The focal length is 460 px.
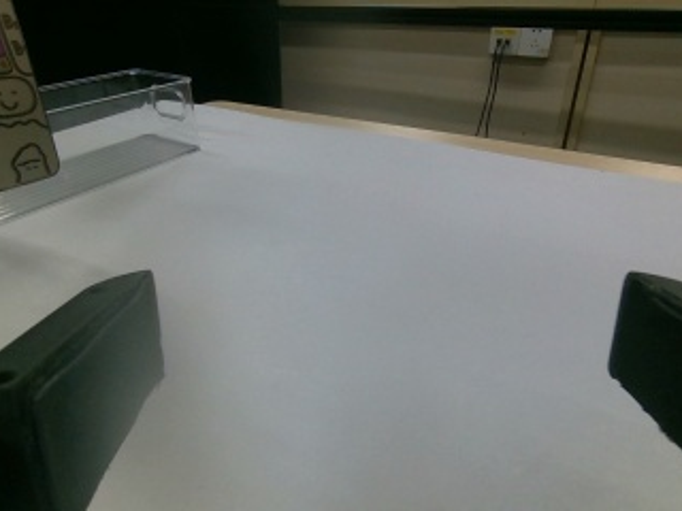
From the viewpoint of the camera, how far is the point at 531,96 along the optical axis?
56.91 inches

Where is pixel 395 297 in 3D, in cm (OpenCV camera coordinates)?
(3.1, 2.4, 26.5)

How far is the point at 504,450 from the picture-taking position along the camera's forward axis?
0.583ft

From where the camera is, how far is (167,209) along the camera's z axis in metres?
0.371

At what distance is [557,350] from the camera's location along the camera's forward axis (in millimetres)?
222

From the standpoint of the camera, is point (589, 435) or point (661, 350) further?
point (589, 435)

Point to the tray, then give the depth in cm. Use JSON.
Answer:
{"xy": [73, 150], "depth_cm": 38.3}

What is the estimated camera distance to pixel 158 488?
16.9cm

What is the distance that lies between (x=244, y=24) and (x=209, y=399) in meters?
1.354

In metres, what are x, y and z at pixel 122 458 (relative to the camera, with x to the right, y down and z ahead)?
(-0.086, 0.080, 0.181)

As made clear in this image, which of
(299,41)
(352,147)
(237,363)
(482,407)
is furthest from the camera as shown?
(299,41)

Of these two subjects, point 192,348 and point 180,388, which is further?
point 192,348

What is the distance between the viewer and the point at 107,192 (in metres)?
0.405

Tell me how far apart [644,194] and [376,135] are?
0.268 metres

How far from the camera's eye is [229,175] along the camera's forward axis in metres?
0.429

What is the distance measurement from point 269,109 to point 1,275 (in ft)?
1.528

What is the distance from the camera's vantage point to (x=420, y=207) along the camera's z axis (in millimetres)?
362
